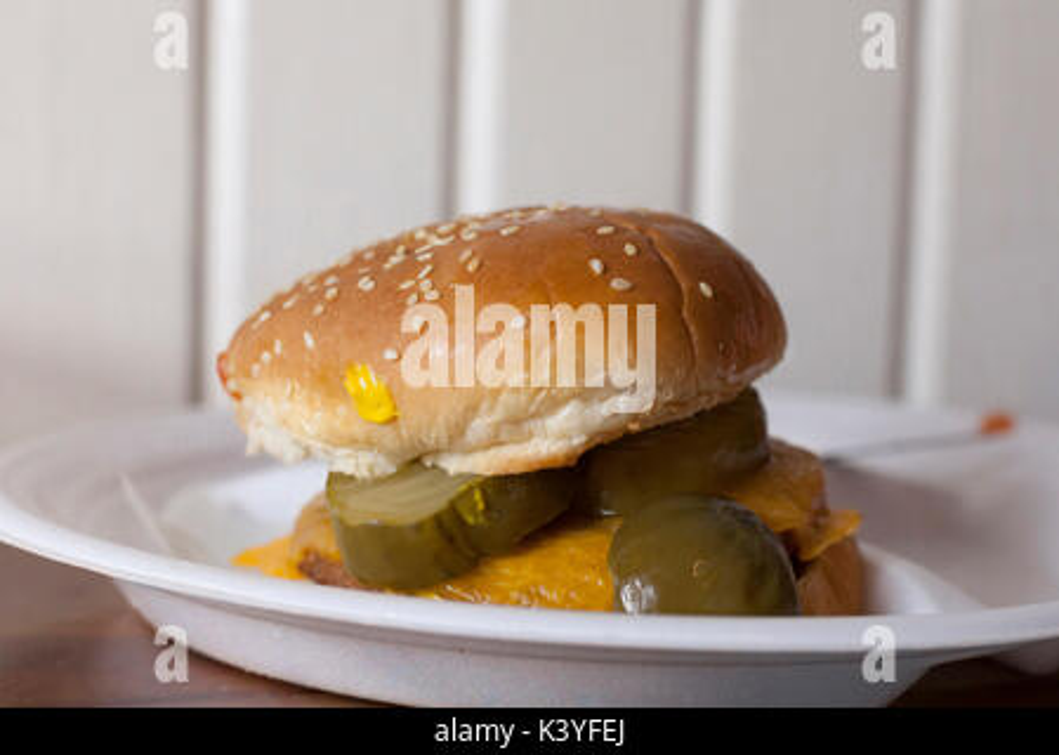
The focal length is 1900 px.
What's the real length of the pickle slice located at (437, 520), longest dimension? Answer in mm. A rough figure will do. 42 millimetres.
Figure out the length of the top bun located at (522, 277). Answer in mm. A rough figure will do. 101 millimetres.
